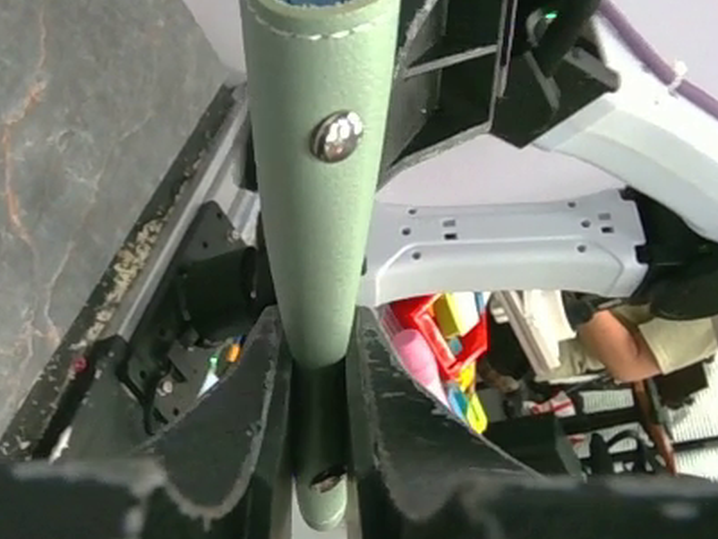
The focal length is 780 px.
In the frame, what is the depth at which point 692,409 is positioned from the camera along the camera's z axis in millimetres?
4312

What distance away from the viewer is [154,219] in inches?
23.31

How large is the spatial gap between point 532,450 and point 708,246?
2873mm

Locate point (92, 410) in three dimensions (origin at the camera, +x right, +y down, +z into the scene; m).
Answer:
(-0.166, 0.088, 0.483)

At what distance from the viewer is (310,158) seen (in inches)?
3.67

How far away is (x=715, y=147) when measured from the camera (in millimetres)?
424

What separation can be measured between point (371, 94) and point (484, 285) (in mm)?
449

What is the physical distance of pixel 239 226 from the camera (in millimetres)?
691

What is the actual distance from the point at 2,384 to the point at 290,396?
15.16 inches

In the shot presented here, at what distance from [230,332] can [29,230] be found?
16.5 centimetres

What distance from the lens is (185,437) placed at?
8.4 centimetres

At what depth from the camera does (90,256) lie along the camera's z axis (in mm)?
516

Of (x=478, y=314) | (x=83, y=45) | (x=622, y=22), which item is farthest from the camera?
(x=478, y=314)

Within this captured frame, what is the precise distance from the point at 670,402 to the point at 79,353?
375.2cm

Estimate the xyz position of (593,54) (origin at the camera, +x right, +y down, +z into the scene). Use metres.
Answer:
(0.110, -0.101, 0.362)

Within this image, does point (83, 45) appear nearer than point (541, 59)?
No

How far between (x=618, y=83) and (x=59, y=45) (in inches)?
15.09

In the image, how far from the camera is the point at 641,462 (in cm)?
395.5

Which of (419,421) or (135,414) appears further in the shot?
(135,414)

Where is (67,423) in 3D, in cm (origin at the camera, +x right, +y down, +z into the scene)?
(-17.5, 9.2, 46.4)

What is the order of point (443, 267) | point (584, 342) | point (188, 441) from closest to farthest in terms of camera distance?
point (188, 441), point (443, 267), point (584, 342)

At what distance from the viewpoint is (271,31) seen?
0.08 metres
